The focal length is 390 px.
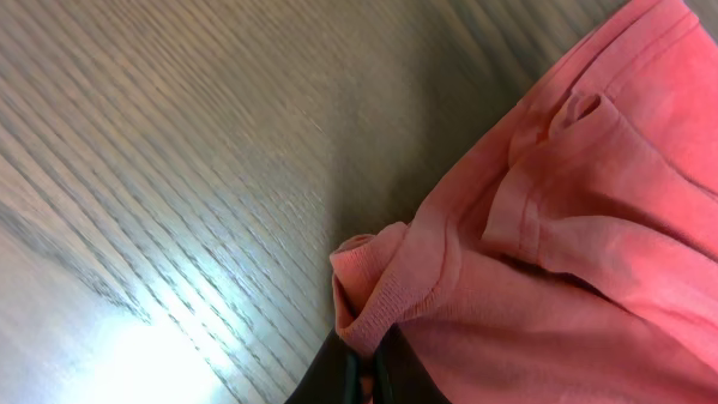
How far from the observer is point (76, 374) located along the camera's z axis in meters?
0.157

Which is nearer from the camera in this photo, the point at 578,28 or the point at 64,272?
the point at 64,272

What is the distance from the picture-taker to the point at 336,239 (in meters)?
0.170

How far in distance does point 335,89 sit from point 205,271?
0.313 ft

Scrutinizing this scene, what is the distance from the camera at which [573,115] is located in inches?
7.18

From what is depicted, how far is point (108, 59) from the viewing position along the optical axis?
0.523 ft

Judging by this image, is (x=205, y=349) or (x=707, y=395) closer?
(x=205, y=349)

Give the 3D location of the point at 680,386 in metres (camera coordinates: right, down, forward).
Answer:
(0.154, 0.089, 0.183)

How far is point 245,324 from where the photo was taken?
16.5 cm

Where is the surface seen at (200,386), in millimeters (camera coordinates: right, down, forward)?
(-66, 77, 163)

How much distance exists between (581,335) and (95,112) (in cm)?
23.3

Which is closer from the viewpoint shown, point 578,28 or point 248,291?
point 248,291

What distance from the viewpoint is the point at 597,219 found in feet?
0.590

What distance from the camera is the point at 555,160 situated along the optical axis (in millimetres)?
179

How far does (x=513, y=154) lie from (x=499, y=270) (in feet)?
0.176

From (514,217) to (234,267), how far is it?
0.126 meters

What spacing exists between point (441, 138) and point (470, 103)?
2.2cm

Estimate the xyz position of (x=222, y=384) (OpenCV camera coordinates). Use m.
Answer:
(-0.057, 0.076, 0.164)

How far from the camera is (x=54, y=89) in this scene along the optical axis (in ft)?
0.514

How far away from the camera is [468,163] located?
0.176 metres

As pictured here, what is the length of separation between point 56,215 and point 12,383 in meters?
0.067
